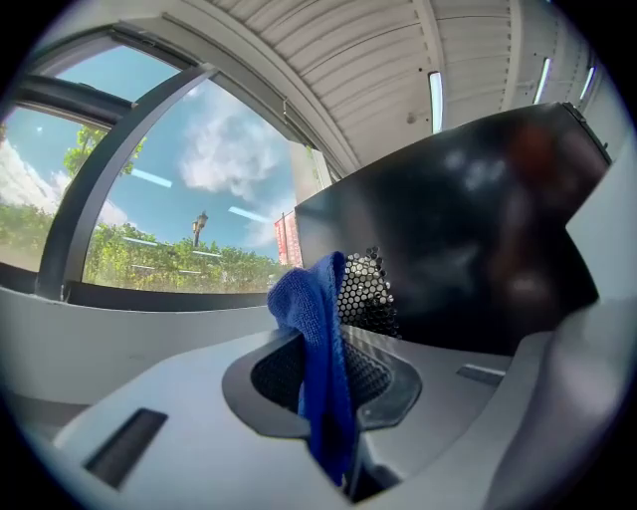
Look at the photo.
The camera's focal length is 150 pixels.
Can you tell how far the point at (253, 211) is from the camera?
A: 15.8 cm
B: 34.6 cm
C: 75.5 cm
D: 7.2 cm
C
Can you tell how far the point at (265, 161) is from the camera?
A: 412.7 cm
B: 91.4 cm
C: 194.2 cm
B
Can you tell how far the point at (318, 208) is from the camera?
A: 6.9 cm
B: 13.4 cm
B
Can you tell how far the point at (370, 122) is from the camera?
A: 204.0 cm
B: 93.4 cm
A
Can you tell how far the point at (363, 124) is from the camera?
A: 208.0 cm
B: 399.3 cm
A
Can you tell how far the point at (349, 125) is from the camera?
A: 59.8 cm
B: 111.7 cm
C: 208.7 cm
C
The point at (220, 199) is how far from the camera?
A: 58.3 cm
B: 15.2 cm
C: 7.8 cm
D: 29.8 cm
A
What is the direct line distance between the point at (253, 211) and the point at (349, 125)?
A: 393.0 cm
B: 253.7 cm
B
